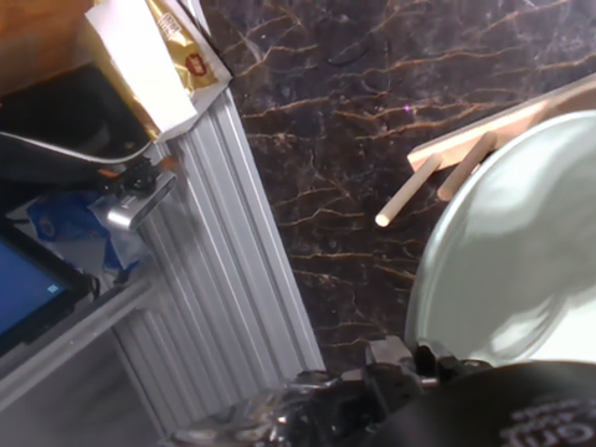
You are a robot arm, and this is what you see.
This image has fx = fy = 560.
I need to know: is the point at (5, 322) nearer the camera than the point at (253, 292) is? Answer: Yes.
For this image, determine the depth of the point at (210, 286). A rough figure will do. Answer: Around 68 cm.
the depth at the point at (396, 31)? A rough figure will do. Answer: Around 40 cm.
